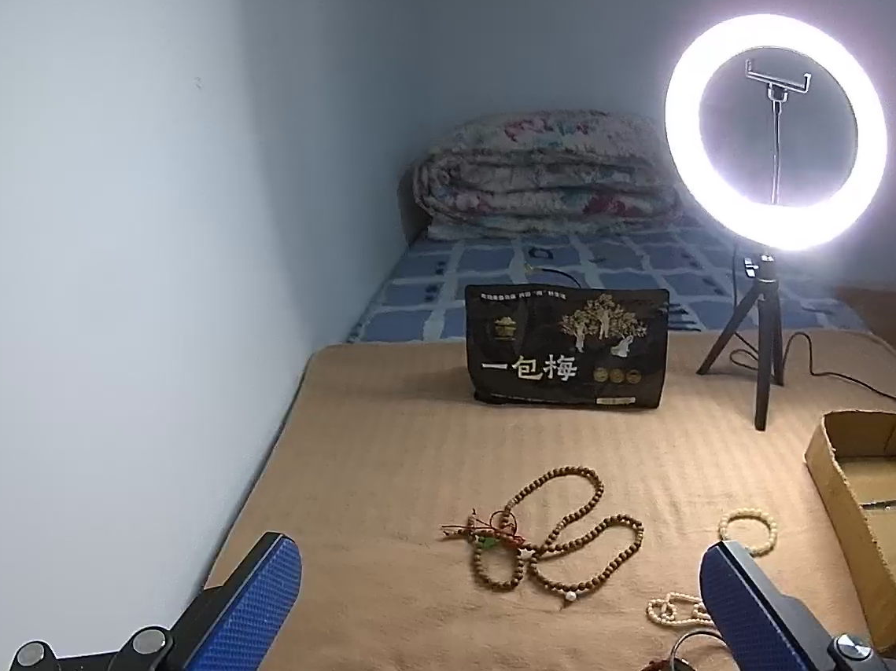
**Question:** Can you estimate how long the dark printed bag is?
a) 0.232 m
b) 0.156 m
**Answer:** a

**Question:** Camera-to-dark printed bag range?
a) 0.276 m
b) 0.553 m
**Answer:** b

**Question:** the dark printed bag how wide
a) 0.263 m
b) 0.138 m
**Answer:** b

